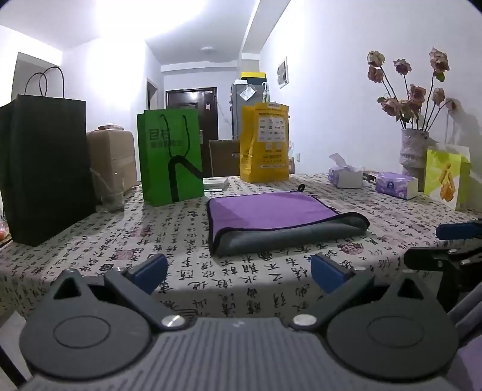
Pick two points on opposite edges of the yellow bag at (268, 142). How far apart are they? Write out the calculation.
Physical size ≈ 19.5 cm
Edge pixels: (239, 142), (288, 142)
Size in the image = 288 - 239 = 49 px
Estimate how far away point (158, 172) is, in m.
0.592
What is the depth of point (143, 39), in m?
2.751
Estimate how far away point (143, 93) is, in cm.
315.0
